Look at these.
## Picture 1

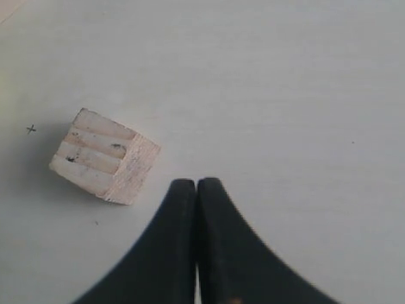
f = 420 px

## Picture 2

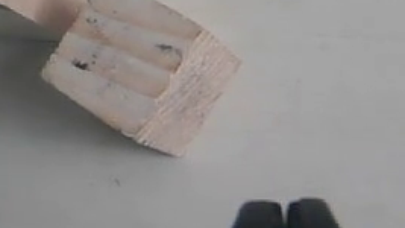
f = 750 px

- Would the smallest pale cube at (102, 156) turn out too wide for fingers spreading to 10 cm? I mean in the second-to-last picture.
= Nope
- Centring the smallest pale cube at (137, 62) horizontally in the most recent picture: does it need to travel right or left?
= right
